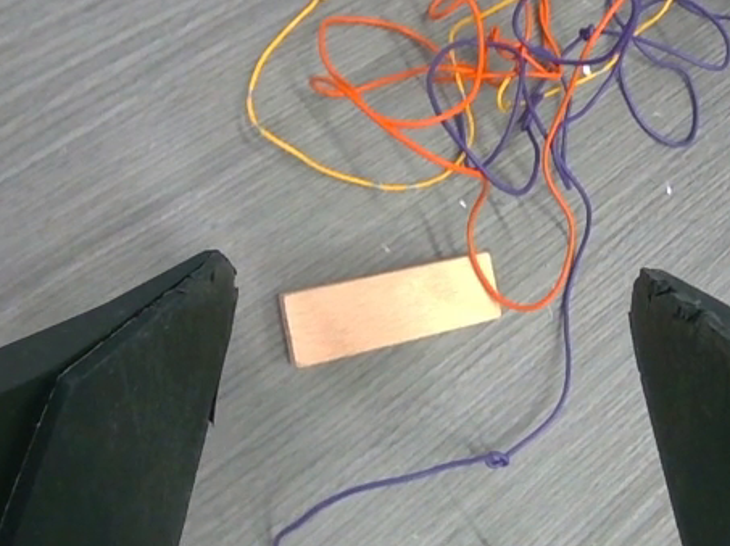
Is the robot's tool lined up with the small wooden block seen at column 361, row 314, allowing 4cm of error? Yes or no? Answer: No
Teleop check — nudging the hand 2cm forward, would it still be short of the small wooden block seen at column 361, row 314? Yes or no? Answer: Yes
